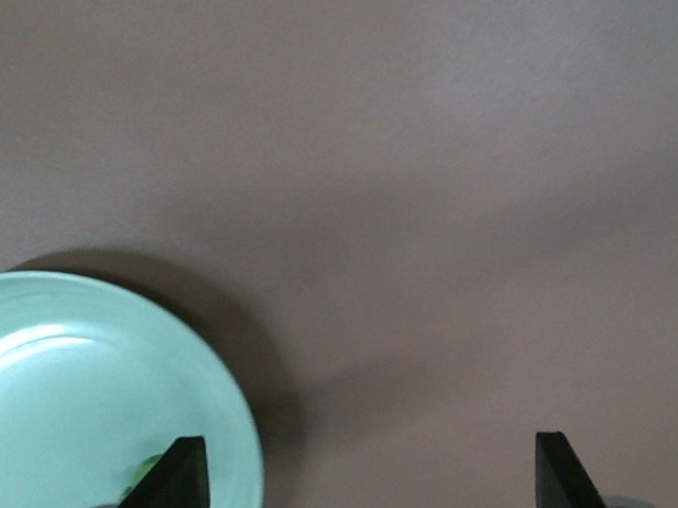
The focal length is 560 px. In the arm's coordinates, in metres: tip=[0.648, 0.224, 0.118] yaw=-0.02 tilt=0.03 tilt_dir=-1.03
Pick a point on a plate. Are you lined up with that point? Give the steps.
Plate: at (77, 379)
Spot straight below the gripper: (382, 320)
Gap right in the image ≈ -0.153 m
Gap up in the image ≈ -0.025 m
Image right, in the arm's axes = (cos(yaw), sin(yaw)) = (cos(-0.02), sin(-0.02)) = (1.000, -0.020)
Image up, in the arm's axes = (-sin(yaw), cos(yaw)) = (0.020, 1.000)
Move = gap right * image right + gap up * image up = -0.153 * (1.000, -0.020) + (-0.025) * (0.020, 1.000) = (-0.153, -0.022) m
New position = tip + move = (0.648, 0.224) + (-0.153, -0.022) = (0.495, 0.202) m
Distance to move = sqrt((-0.153)^2 + (-0.022)^2) = 0.155 m
Lined up (within 0.02 m)? 0.155 >= 0.02, so no
